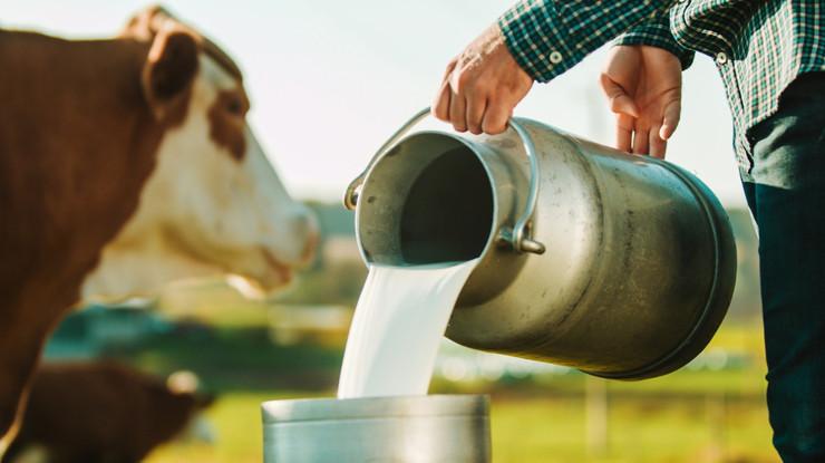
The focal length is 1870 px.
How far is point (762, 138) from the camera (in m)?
1.952
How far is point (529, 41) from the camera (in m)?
2.054
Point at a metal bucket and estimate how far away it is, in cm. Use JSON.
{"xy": [555, 244], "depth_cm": 204.3}
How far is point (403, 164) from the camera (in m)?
2.147
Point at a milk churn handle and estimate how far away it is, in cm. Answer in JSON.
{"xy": [504, 234], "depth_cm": 197.3}
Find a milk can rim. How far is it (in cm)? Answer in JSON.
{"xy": [375, 408], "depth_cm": 176.6}
